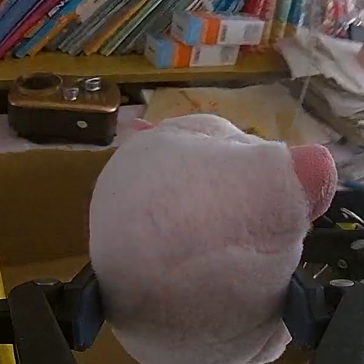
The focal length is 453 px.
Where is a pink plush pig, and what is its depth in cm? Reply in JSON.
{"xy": [203, 236], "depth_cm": 10.6}
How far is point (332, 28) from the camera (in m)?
0.768
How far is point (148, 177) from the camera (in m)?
0.111
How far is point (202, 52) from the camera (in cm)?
68.7
